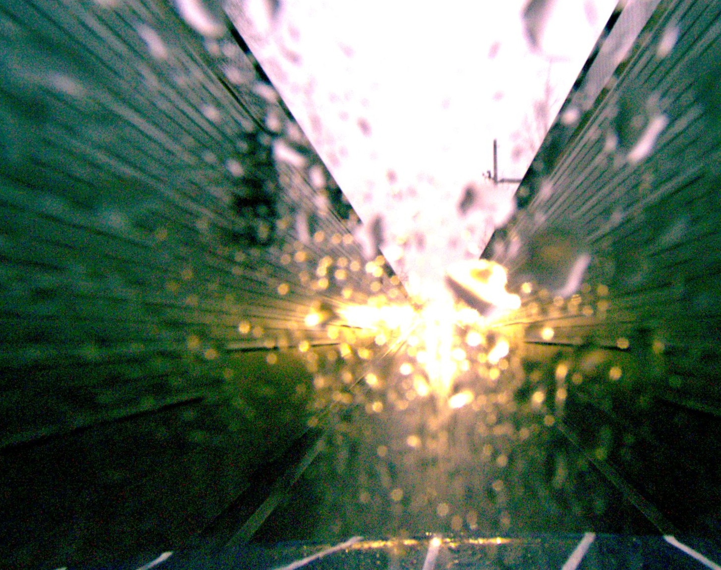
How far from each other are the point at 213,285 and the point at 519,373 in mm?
6666

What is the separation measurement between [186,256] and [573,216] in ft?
18.2

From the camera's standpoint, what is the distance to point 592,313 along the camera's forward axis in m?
5.96

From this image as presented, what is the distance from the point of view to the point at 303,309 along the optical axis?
30.0 feet

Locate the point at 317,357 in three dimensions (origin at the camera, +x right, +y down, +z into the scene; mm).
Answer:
(-911, 1563, 10027)

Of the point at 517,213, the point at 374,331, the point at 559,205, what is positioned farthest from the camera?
the point at 374,331

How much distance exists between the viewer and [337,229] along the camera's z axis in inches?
480

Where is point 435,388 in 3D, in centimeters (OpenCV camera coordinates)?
(145, 202, 869)

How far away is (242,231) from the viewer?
603 cm

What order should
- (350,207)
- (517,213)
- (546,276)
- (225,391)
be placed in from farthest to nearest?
(350,207)
(517,213)
(546,276)
(225,391)

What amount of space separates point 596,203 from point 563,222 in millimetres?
1565

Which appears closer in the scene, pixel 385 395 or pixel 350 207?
pixel 385 395

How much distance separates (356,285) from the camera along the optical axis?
14794 mm

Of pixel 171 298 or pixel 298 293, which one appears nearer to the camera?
pixel 171 298

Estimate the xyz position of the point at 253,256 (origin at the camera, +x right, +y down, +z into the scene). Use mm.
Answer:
(-1324, -343, 6026)

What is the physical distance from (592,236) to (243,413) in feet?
17.8

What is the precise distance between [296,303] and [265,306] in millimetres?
1547

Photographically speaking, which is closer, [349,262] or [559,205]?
[559,205]

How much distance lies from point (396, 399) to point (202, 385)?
3541mm

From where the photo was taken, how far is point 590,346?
6031mm

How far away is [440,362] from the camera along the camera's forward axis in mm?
12237

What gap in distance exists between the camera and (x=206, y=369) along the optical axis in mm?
5498

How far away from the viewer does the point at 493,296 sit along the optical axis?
17491 millimetres
